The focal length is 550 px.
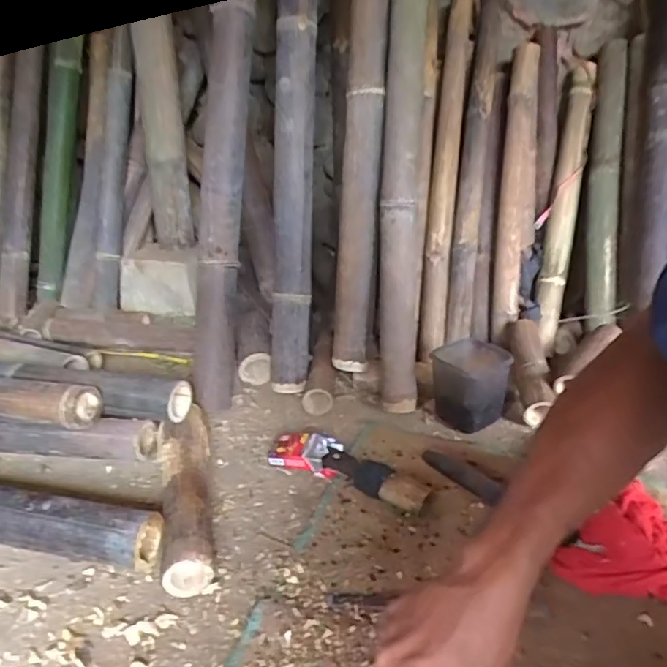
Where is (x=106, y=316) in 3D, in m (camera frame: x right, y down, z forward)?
(-0.531, -0.040, 1.292)

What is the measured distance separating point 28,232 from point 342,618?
1.309 m

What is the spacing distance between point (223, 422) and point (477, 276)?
0.612 m

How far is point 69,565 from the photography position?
678mm

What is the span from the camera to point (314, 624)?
0.602 metres

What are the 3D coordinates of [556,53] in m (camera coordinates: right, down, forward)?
(0.492, -0.617, 1.220)

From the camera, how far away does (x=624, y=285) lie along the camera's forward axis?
1.142 m

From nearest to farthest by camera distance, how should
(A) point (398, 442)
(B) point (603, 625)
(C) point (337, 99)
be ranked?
(B) point (603, 625) → (A) point (398, 442) → (C) point (337, 99)

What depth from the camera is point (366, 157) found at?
969 millimetres

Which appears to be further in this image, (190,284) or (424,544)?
(190,284)

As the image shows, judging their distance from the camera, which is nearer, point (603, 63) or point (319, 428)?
point (319, 428)

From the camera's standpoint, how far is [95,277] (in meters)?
1.398

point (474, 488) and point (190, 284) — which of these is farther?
point (190, 284)

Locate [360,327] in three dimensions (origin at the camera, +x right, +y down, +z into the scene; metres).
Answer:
(0.047, -0.011, 0.977)

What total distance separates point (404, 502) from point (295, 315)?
0.411m

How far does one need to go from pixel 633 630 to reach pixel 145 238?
1373 mm

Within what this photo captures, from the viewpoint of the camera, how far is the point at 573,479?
0.393m

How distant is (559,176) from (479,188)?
7.36 inches

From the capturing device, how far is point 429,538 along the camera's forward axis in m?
0.706

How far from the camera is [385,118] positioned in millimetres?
969

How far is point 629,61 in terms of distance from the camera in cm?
115.6

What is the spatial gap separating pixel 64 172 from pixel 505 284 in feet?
3.736

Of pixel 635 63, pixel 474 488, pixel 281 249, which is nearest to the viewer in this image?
pixel 474 488
